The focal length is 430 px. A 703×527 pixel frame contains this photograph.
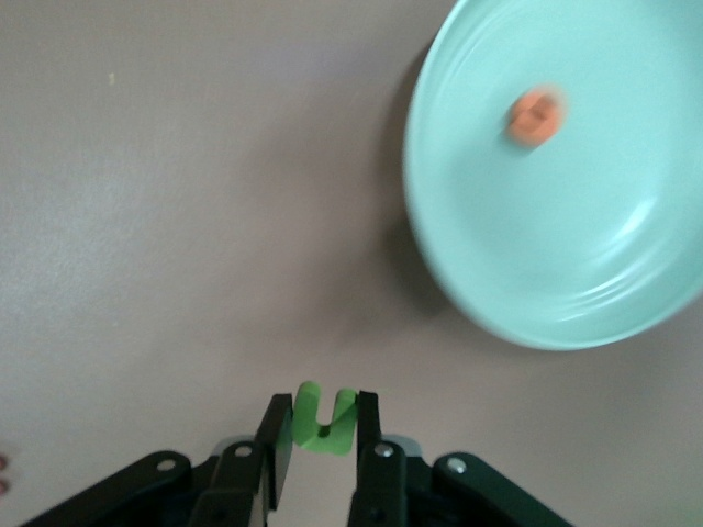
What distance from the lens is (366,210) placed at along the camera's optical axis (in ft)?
0.706

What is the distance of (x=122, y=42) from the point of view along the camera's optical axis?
0.595ft

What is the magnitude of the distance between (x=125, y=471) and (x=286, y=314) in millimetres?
118

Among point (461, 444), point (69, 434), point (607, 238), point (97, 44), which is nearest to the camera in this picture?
point (97, 44)

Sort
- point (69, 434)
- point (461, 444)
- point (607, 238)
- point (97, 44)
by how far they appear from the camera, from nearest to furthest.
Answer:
point (97, 44) → point (69, 434) → point (607, 238) → point (461, 444)

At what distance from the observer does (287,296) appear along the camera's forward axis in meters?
0.219

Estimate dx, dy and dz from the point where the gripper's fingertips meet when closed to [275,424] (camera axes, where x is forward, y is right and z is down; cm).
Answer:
(-2.9, -1.4, -0.9)

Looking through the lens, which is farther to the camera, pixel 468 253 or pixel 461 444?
pixel 461 444

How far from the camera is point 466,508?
99 millimetres

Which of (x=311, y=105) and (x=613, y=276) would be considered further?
(x=613, y=276)

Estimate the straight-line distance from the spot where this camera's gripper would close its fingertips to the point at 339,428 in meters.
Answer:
0.015

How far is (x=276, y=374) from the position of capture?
0.746 feet

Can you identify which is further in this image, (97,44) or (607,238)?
(607,238)

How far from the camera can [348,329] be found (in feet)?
0.749

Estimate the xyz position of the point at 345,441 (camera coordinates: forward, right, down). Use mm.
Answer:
(154, -3, 64)

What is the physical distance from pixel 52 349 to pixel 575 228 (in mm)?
276

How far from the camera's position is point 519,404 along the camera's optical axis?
259mm

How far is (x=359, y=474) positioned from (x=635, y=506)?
29.6cm

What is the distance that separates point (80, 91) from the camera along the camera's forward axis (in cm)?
18.3

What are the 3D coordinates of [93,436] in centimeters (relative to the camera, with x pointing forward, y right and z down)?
(21.7, -13.4, 8.8)

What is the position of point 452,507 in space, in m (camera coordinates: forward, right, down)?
(0.103, 0.024, 0.059)

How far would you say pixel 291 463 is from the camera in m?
0.241

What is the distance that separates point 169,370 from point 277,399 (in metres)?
0.094

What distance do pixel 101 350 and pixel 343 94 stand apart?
0.564 ft

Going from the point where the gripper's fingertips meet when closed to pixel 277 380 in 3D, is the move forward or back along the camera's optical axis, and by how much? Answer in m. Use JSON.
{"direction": "forward", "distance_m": 0.064}

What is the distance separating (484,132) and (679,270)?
141 millimetres

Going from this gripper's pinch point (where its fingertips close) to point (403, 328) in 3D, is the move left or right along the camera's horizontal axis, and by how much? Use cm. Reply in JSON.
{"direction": "right", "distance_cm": 3.8}
